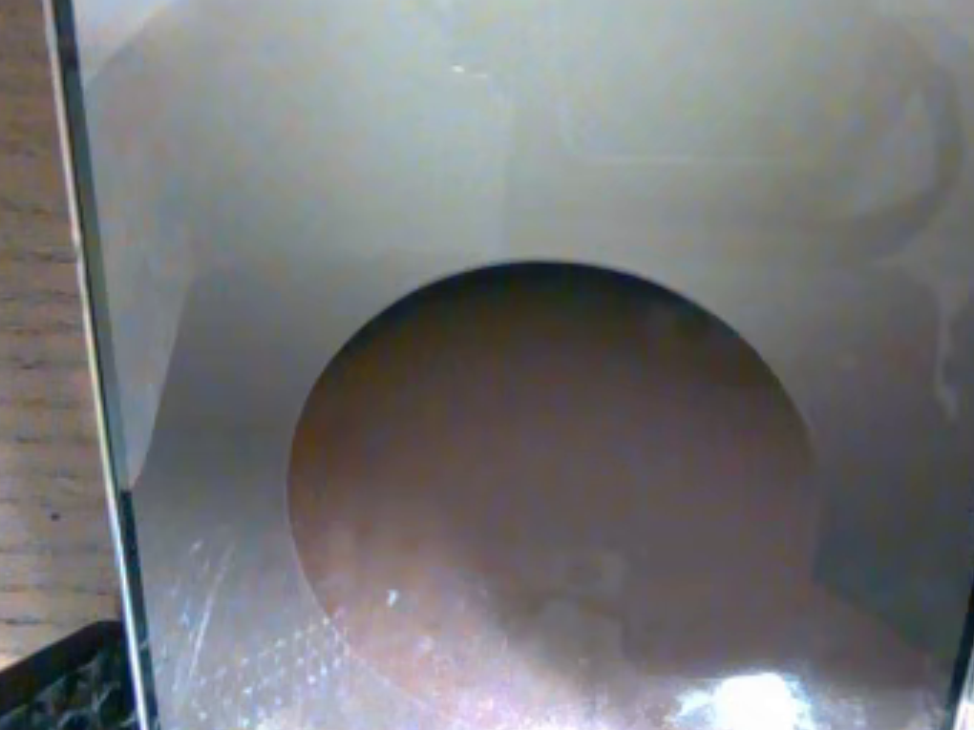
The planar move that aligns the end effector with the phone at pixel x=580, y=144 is 0.1 cm to the left and 5.4 cm up.
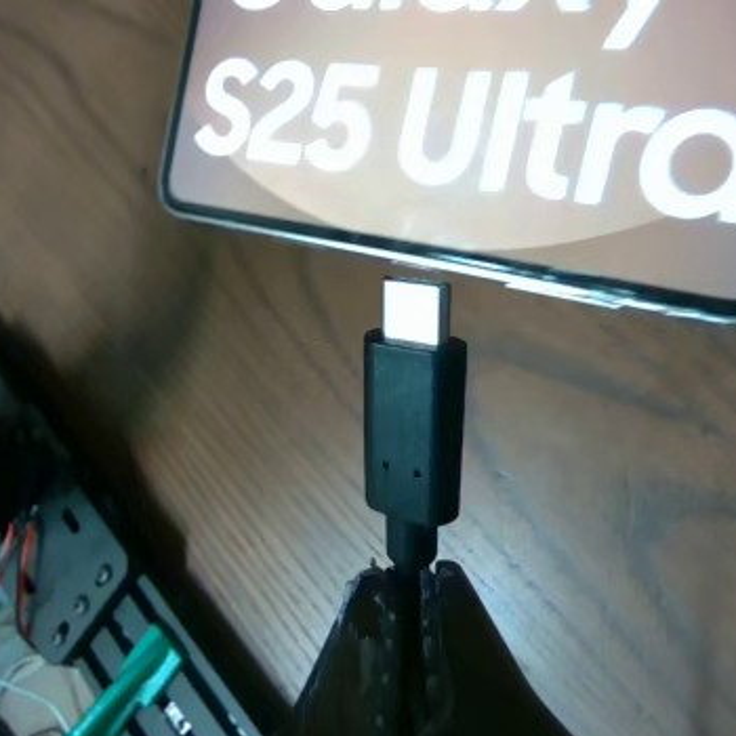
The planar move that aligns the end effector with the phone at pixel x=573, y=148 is 1.9 cm to the right and 6.3 cm up.
